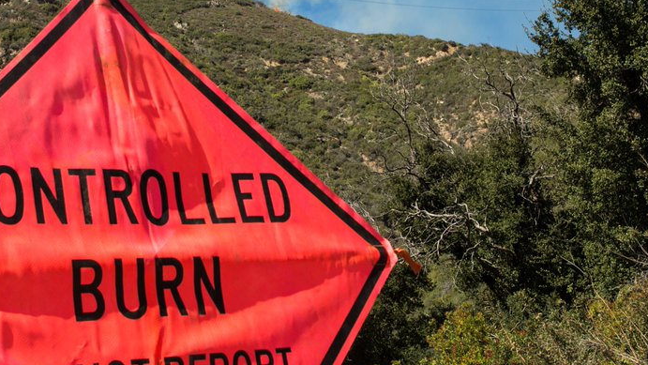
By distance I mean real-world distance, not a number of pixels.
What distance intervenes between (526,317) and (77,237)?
22382mm

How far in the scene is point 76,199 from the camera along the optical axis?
255cm

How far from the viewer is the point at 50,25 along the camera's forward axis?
2.71 metres

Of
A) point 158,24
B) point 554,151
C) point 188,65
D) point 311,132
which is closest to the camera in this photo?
point 188,65

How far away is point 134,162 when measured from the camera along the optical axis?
264 cm

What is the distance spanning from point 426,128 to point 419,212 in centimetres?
318

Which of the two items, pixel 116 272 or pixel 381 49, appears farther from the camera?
pixel 381 49

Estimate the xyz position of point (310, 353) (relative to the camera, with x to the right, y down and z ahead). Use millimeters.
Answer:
(-46, 598, 2741)

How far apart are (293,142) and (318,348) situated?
127 ft

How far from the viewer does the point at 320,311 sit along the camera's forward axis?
279 centimetres

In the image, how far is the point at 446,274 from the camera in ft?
94.4

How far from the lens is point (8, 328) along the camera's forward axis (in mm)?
2346

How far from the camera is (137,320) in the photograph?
2.50m

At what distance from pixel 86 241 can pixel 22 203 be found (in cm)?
24

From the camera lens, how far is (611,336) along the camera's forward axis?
28.4 ft

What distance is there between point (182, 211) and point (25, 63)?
0.71 metres

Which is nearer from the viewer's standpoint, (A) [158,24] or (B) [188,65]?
(B) [188,65]

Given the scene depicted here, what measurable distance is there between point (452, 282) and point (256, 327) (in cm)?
2735

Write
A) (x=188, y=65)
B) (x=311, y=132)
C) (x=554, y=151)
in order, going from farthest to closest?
(x=311, y=132)
(x=554, y=151)
(x=188, y=65)

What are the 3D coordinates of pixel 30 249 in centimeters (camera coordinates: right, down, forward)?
(-92, 21, 243)

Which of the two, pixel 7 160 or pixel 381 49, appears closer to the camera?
pixel 7 160

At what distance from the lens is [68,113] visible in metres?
2.63

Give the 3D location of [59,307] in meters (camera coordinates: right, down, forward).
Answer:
(-0.82, 0.39, 2.42)
